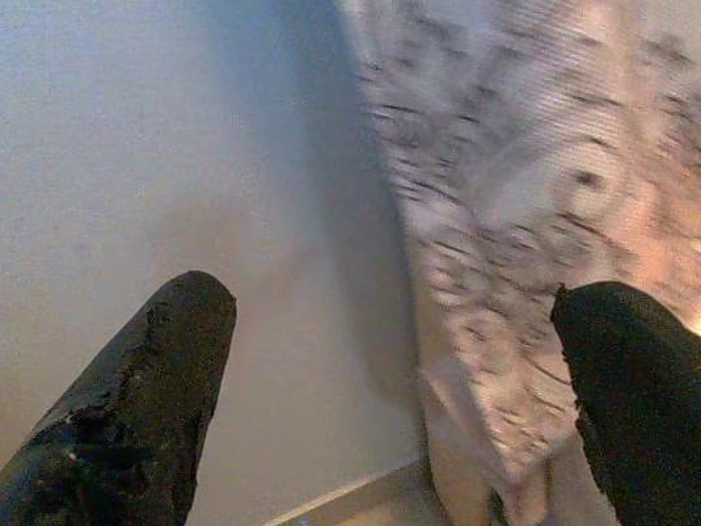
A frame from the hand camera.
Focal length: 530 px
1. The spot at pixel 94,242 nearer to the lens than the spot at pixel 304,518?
Yes
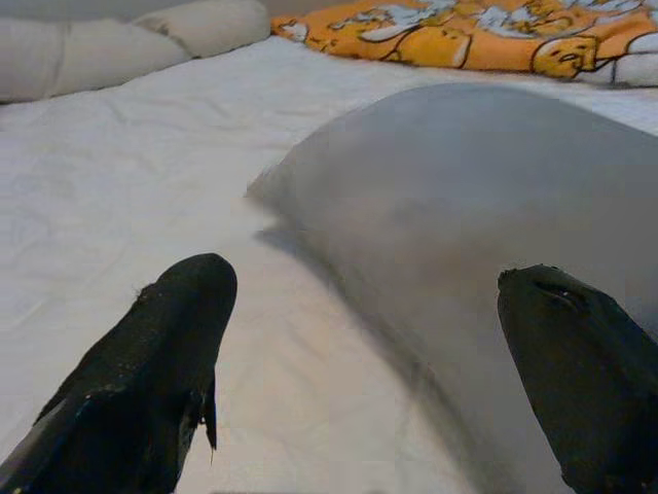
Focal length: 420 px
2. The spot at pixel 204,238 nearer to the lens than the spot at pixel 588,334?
No
